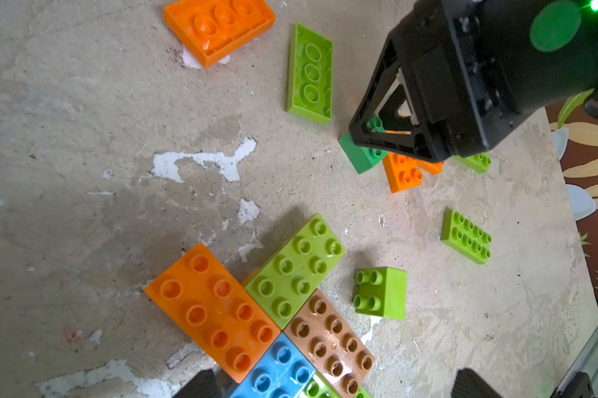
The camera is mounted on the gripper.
Query: If you sort the lime brick at 296,269 and the orange brick at 196,291 by negative x ascending, which is at index 0, the lime brick at 296,269 or the orange brick at 196,291?
Result: the lime brick
Query: If the image were rotated 180 degrees, which side of the orange brick at 196,291 would the lime brick at 296,269 be on, right or left?
Result: left
